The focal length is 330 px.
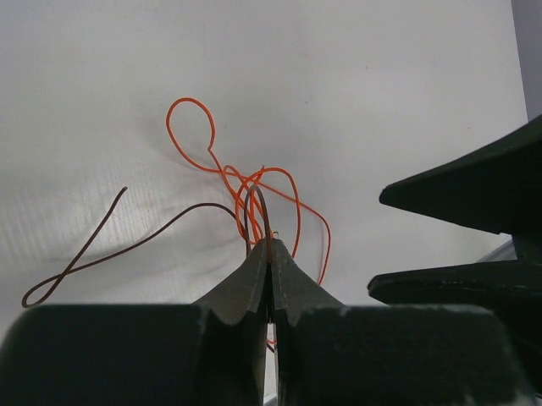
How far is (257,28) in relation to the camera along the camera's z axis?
0.271m

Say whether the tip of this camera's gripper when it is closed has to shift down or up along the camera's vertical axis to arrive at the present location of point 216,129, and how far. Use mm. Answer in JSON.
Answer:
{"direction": "up", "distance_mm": 75}

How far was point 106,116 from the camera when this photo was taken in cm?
20.4

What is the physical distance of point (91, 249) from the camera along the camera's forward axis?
195 millimetres

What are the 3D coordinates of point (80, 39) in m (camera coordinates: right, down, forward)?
(-0.116, -0.102, 0.198)

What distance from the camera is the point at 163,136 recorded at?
22.3 centimetres

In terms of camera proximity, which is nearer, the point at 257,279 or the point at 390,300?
the point at 257,279

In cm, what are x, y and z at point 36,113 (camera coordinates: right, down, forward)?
(-13.2, -5.3, 18.4)

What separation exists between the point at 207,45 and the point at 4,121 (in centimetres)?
13.9

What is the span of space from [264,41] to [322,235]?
0.172 metres

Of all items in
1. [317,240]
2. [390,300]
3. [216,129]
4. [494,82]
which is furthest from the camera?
[494,82]

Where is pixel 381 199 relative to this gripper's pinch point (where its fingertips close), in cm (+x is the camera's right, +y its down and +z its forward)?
(7.1, -2.3, 6.2)

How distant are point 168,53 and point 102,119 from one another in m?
0.067

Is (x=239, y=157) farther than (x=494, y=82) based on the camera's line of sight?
No

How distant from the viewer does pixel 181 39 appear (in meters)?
0.234

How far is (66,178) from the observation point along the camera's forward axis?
0.623 ft

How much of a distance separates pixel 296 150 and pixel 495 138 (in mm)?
389

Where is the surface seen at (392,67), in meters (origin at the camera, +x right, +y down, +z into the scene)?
(0.134, -0.158, 0.370)

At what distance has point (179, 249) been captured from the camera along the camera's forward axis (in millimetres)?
224

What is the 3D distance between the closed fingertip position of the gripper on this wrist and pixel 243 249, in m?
0.106

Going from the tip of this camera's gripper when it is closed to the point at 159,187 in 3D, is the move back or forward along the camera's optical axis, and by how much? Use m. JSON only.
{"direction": "forward", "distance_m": 0.070}

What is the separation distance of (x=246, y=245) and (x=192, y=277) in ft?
0.152

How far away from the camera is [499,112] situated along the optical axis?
0.516 m

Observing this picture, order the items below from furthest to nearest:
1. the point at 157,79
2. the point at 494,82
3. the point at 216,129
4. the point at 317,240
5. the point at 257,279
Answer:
the point at 494,82
the point at 317,240
the point at 216,129
the point at 157,79
the point at 257,279

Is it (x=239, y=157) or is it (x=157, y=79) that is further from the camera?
(x=239, y=157)

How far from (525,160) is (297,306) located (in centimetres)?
15.9

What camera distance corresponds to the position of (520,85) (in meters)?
0.569
